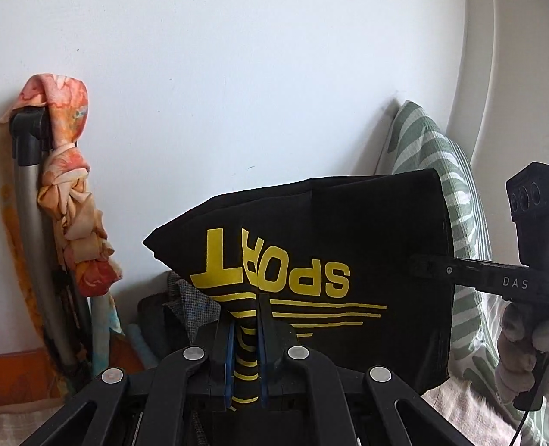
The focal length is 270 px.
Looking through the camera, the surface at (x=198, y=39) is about 20.0 centimetres away.
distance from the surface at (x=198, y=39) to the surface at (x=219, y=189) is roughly 17.3 centimetres
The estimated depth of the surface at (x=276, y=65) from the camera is 27.0 centimetres.
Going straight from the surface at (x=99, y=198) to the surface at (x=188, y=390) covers 22.1 centimetres.
